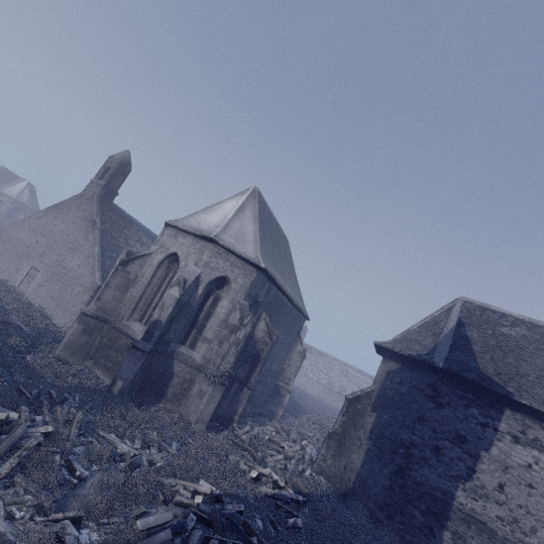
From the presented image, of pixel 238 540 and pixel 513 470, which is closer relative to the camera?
pixel 238 540

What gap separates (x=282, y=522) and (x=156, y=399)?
6.81 meters

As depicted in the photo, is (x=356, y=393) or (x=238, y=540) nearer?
(x=238, y=540)

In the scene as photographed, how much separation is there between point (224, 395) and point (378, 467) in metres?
7.75

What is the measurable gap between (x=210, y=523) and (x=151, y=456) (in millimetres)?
2813

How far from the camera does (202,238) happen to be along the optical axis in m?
14.5

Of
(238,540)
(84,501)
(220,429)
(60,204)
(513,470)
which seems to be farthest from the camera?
(60,204)

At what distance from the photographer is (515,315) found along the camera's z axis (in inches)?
657

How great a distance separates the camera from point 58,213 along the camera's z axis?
24269 mm

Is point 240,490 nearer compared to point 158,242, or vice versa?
point 240,490

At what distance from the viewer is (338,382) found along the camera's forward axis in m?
64.8

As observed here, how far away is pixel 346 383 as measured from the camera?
6477 cm

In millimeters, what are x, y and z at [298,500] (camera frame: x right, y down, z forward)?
(877, 7521, 10511)

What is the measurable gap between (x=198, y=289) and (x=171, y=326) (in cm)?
191

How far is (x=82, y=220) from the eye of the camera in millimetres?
23009

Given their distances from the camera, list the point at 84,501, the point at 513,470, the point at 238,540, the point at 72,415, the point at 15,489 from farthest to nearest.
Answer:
the point at 513,470
the point at 72,415
the point at 238,540
the point at 84,501
the point at 15,489

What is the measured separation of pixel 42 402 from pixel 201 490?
4.88 metres

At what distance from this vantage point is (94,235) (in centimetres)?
2183

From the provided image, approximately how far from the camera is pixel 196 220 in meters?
15.7

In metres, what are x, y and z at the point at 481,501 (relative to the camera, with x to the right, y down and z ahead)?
(7.86, 8.65, 11.99)

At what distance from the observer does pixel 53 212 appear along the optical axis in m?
24.5

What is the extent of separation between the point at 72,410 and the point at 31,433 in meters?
2.07

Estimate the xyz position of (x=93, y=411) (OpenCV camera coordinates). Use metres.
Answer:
(-5.85, 4.59, 10.51)
